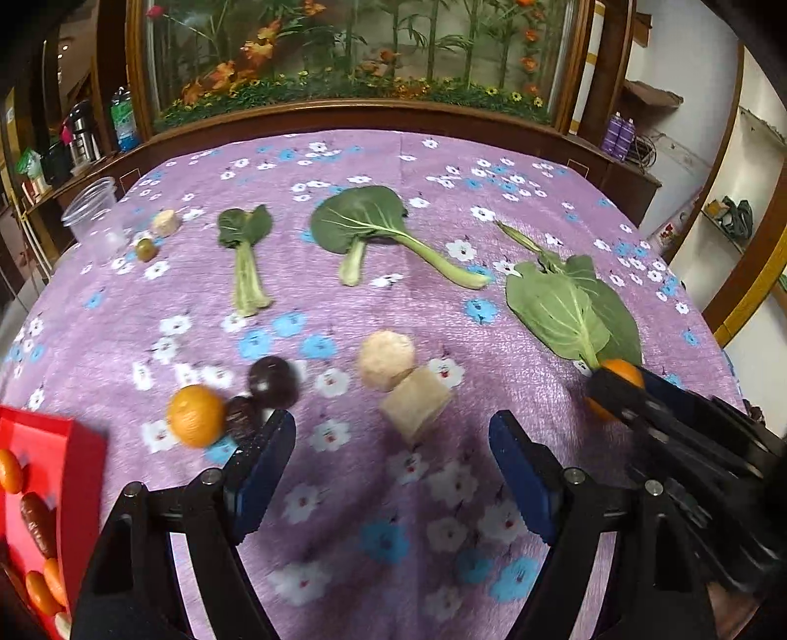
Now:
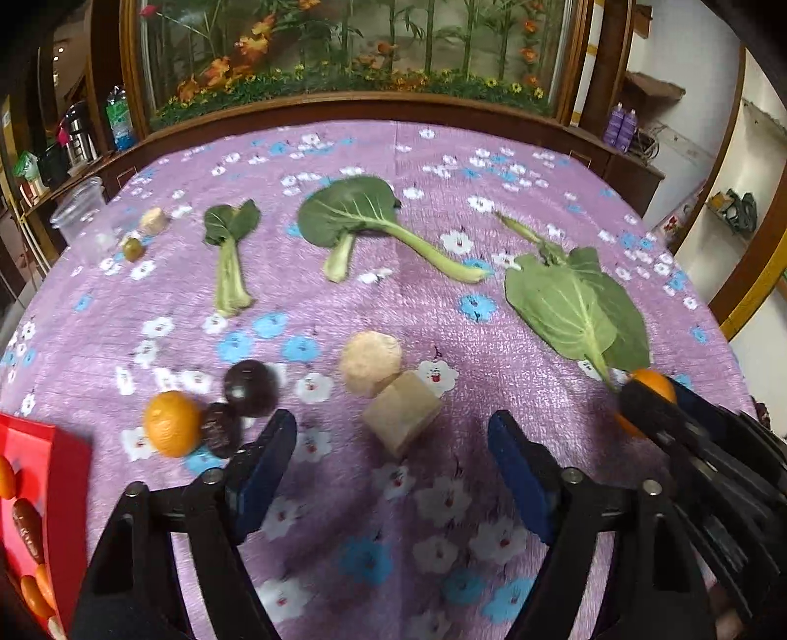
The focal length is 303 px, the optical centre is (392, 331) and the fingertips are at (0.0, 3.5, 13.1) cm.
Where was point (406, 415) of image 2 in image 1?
[420, 406]
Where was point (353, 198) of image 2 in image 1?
[363, 206]
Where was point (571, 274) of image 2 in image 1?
[568, 281]
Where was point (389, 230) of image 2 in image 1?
[398, 238]
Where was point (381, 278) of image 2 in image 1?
[393, 283]
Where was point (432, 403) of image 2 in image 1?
[443, 396]
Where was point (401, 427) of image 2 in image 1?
[415, 416]
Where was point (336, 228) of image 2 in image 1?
[348, 235]
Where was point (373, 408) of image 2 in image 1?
[389, 400]
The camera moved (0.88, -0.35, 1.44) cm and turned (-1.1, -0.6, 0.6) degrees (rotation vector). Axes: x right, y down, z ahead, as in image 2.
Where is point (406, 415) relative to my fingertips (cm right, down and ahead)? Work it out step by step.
Same point in image 1: (420, 406)
Lens distortion: small
With the camera's turn undone = (420, 406) rotated by (1.1, 0.6, -0.6) degrees = (424, 400)
Disparity in x = 424 − 406 = 18 px
Pixels from centre = 424 − 392 = 32 px
Depth = (focal length × move right − pixels from centre × move ahead) / disparity = (303 × 0.88 − 32 × 1.44) / 18 = (266.64 − 46.08) / 18 = 220.56 / 18 = 12.3 cm
Right of the camera = (x − centre x) × depth / focal length = (406 − 392) × 12.3 / 303 = 0.6 cm
Down from the camera = (y − centre y) × depth / focal length = (415 − 331) × 12.3 / 303 = 3.4 cm
Offset = (right, down, depth) − fingertips = (0.6, 3.4, 12.3) − (0.0, 3.5, 13.1) = (0.6, -0.1, -0.8) cm
Would the fingertips close on that exact spot? yes
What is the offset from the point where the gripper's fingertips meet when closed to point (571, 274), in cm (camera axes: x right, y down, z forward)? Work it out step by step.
Same point in image 1: (568, 281)
Lens distortion: too large to triangulate
Depth by eye ≈ 18.9 cm
Right of the camera ≈ 13.0 cm
Down from the camera ≈ -4.2 cm
Offset = (right, down, depth) − fingertips = (13.0, -4.2, 18.9) − (0.0, 3.5, 13.1) = (13.0, -7.7, 5.8) cm
Would the fingertips close on that exact spot? no
